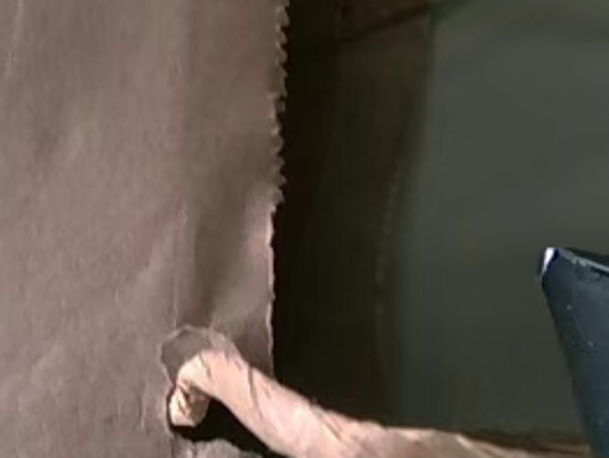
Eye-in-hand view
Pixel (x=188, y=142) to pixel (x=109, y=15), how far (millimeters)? Around 27 millimeters
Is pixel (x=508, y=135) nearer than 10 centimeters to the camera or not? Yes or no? No
